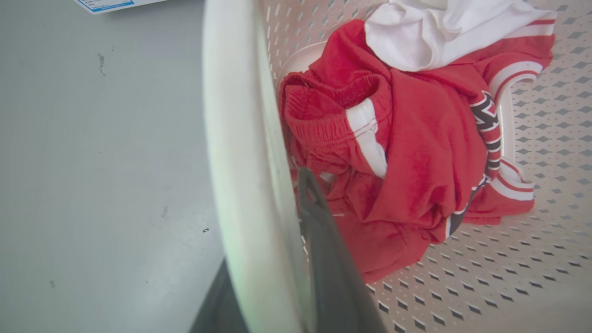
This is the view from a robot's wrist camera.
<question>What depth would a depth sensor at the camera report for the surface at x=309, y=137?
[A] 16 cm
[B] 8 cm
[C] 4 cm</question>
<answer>[A]</answer>
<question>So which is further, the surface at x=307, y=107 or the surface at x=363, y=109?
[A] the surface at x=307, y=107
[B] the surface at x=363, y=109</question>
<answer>[A]</answer>
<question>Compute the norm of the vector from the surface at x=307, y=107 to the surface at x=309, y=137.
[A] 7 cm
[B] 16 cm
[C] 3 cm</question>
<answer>[C]</answer>
